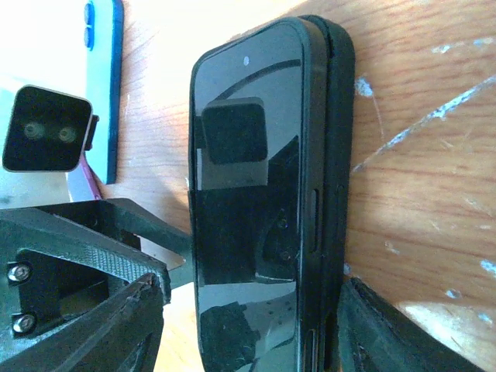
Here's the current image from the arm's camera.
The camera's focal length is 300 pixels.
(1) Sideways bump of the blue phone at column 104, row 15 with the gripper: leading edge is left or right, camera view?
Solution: Left
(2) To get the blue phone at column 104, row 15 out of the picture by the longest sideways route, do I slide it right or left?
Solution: Right
